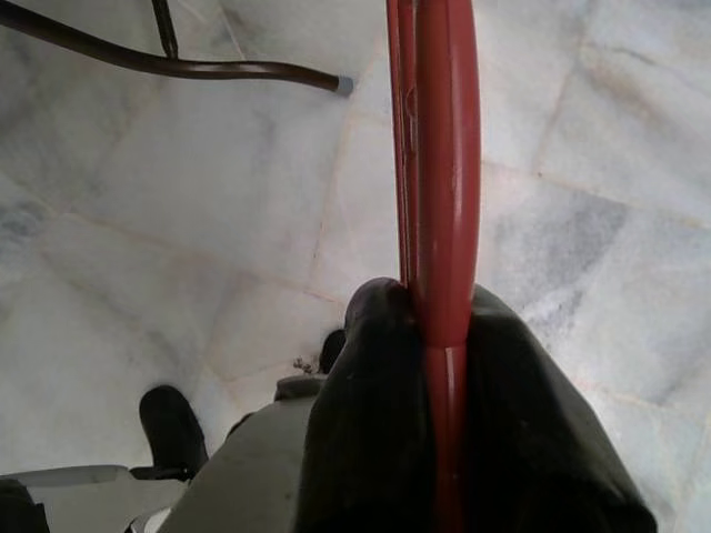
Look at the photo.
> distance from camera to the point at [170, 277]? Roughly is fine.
63 cm
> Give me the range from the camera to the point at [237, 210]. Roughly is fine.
63 cm
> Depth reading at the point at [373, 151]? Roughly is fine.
63 cm
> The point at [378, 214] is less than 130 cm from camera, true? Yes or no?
Yes
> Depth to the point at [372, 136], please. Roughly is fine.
63 cm
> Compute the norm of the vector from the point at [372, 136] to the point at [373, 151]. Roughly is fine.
2 cm
